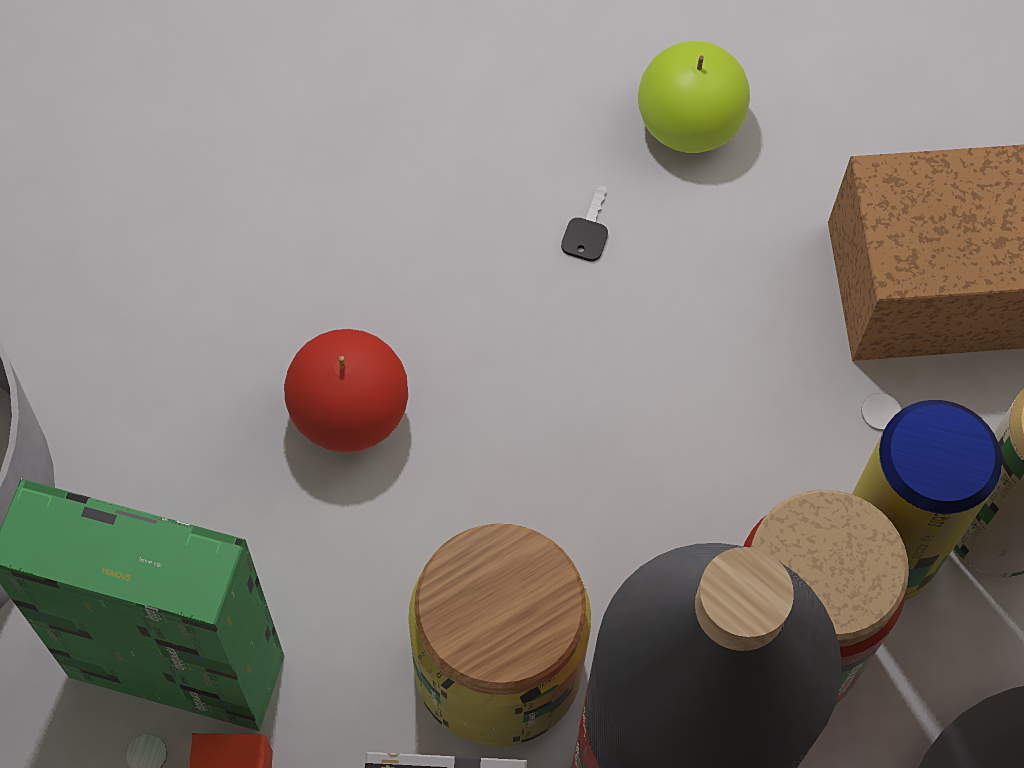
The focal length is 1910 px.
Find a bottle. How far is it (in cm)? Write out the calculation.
Location: (710, 665)
Endpoints: (594, 655), (840, 655)
Span in pixels = 840 − 594 = 246 px
True span ≈ 8.7 cm
Depth = focal length × true span ÷ span in pixels = 1910 × 8.7 ÷ 246 = 67.5 cm
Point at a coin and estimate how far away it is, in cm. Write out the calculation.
Location: (146, 752)
Endpoints: (127, 751), (166, 751)
Span in pixels = 166 − 127 = 39 px
True span ≈ 1.8 cm
Depth = focal length × true span ÷ span in pixels = 1910 × 1.8 ÷ 39 = 88.2 cm
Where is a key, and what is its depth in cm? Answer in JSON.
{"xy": [586, 232], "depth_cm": 101.4}
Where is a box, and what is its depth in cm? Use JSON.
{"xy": [142, 603], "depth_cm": 75.3}
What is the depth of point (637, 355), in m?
0.988
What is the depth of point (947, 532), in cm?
84.1
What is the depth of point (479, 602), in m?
0.829
